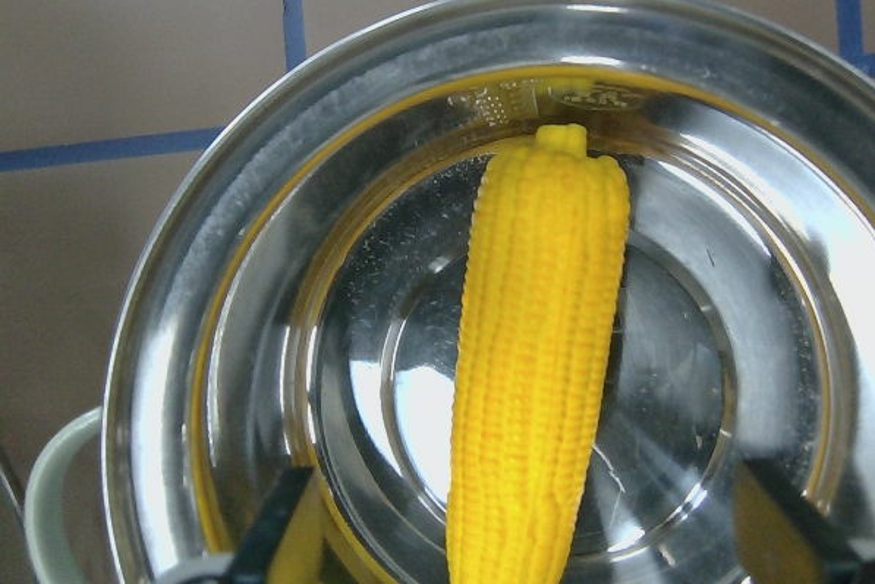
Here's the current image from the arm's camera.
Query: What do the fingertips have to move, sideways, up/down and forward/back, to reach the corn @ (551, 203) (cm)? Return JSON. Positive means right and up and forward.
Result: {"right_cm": 1, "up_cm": 6, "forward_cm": 7}
